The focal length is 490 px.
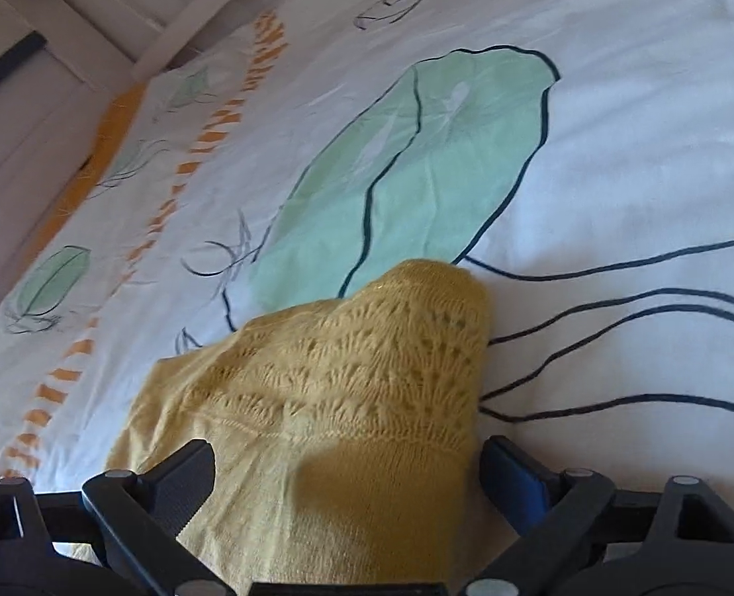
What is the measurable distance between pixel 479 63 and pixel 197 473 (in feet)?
0.919

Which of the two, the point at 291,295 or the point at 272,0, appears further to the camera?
the point at 272,0

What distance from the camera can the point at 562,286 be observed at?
0.143 m

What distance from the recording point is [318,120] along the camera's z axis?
427 millimetres

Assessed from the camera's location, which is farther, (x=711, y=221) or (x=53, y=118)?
(x=53, y=118)

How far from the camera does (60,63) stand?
37.76 inches

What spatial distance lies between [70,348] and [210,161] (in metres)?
0.290

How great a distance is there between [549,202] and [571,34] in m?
0.139

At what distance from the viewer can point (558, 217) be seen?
6.32 inches

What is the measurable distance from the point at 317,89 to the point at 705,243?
1.499 ft

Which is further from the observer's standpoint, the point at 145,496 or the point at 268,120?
the point at 268,120

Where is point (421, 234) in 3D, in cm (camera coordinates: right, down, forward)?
(2.4, -2.8, 21.4)

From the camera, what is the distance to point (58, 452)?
14.28 inches

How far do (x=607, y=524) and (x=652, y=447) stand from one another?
0.031 metres

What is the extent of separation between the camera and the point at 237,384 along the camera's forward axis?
0.591ft

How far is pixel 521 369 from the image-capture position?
0.452 feet

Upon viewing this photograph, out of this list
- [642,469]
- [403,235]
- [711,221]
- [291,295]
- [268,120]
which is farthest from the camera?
[268,120]

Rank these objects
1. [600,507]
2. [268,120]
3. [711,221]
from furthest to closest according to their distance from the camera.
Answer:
[268,120], [711,221], [600,507]

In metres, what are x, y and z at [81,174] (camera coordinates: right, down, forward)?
(-0.617, -0.282, 0.926)

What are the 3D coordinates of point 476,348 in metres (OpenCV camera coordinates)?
(0.029, 0.013, 0.127)

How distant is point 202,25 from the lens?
0.962 meters

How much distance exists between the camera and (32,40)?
0.886 metres

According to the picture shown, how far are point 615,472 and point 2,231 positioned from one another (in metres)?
1.090
